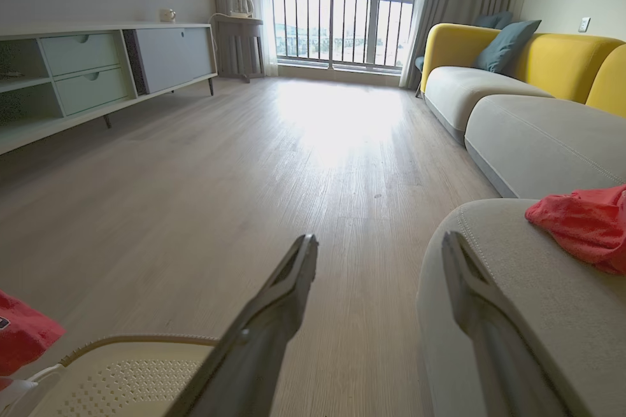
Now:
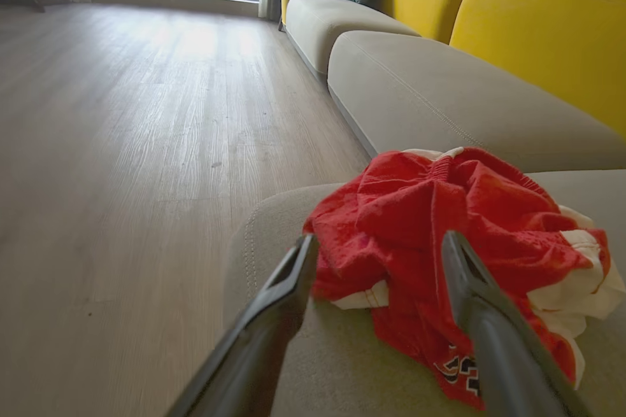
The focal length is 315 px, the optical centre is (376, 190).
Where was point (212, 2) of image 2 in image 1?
[364, 76]
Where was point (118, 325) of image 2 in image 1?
[321, 293]
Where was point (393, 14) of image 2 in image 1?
[527, 80]
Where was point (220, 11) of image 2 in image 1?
[369, 83]
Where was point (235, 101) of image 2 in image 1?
[387, 150]
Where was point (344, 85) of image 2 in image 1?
[484, 139]
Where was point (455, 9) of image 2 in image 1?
[594, 73]
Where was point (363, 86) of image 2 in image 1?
[505, 140]
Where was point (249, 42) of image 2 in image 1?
[393, 106]
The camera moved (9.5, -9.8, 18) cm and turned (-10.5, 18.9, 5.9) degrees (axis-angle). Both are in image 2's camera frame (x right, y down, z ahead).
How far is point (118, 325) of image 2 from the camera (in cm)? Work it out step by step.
Same point in image 1: (321, 293)
Lens distortion: too large to triangulate
Depth by eye ≈ 54.7 cm
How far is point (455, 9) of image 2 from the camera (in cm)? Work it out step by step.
Same point in image 1: (594, 73)
Lens distortion: small
Without the rotation = (594, 73) rotated by (10.5, -18.9, -5.9) degrees = (462, 9)
Parallax in x = 462 - 455 = 7 px, too small to triangulate
Depth by eye ≈ 150.4 cm
